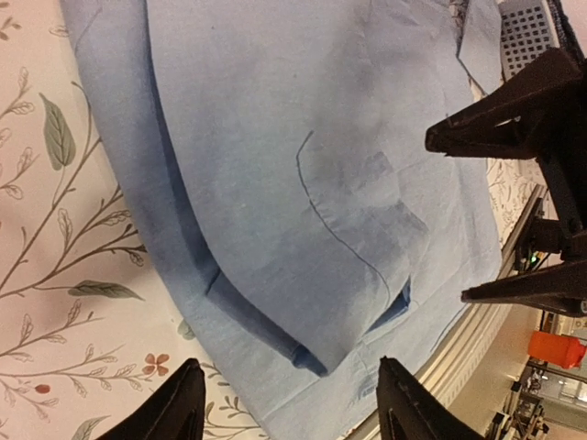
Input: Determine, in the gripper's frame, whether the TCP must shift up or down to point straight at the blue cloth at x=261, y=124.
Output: Up.
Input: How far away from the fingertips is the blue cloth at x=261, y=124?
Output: 0.11m.
